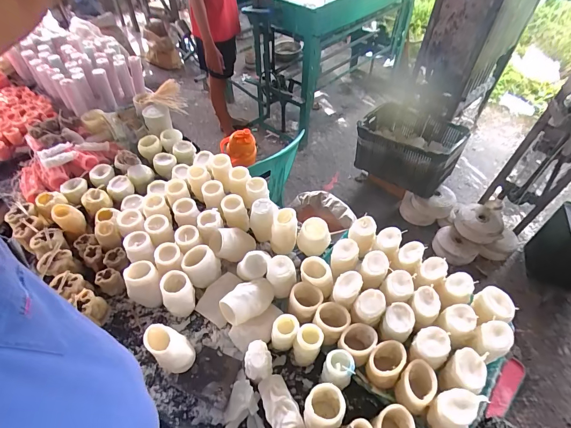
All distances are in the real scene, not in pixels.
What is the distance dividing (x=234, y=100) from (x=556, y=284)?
2126 mm

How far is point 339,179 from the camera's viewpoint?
1946mm

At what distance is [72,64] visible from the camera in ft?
3.873

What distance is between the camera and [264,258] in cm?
74.3

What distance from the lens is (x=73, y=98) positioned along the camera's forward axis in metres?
1.107

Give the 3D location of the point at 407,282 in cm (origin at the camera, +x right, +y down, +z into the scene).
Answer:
(26.2, 14.8, 69.9)

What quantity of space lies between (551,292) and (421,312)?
1307 millimetres

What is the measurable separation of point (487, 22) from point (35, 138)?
197.0 centimetres

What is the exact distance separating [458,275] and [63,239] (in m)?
0.942

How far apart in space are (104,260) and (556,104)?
1787mm

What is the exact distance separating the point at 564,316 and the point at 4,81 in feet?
8.448

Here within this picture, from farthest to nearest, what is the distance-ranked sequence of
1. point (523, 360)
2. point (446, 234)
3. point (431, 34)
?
point (431, 34) → point (446, 234) → point (523, 360)

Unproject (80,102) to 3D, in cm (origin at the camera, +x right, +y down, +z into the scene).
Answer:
(-71.5, -38.8, 112.8)

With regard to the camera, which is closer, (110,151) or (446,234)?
(110,151)

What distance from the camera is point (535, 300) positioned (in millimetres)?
1466

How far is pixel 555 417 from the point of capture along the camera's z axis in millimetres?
1195

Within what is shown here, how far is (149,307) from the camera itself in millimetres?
763

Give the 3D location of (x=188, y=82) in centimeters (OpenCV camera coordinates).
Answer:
(-74.7, -101.6, 249.6)

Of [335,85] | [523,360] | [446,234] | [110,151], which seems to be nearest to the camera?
[110,151]

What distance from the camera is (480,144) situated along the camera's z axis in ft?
7.593

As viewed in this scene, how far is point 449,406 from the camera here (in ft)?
1.811

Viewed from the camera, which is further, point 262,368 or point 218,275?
point 218,275
